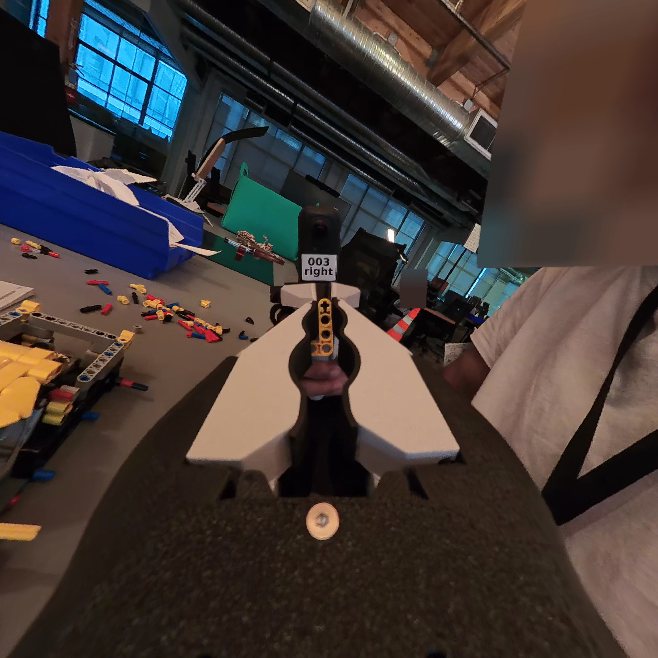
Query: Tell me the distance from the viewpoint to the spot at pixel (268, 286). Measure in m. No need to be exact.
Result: 0.78 metres from the camera.
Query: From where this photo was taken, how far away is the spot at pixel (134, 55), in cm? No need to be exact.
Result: The depth is 495 centimetres.
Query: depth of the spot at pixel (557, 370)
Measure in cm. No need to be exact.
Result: Around 26 centimetres.
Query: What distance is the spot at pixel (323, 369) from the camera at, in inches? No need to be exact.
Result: Its depth is about 10 inches.
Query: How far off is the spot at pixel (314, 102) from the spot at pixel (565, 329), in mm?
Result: Best guess: 6048 millimetres.
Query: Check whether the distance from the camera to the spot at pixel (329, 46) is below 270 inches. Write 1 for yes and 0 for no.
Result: 1
